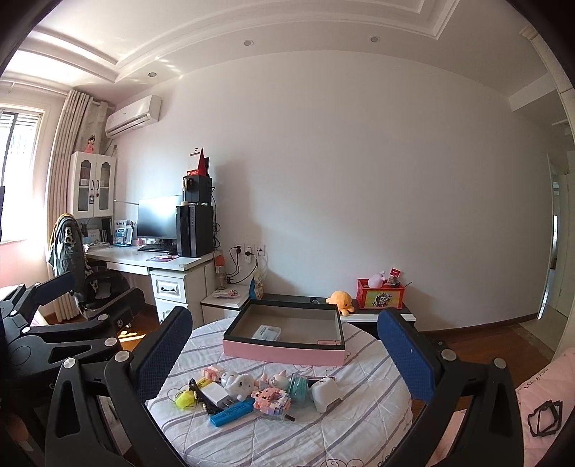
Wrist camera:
* **foreground pick, the point at <279, 148> vs the white charger at pixel <215, 392>:** the white charger at pixel <215, 392>
* **depth at the point at <215, 280>:** 1.7 meters
* **the point at <295, 345> z distance from camera:** 0.5 meters
* **lens-to-blue bar at pixel <231, 411> distance:** 0.3 meters
* **lens-to-point at <153, 94> distance:** 1.7 meters
* **the point at <377, 147> distance from lens:** 1.5 meters
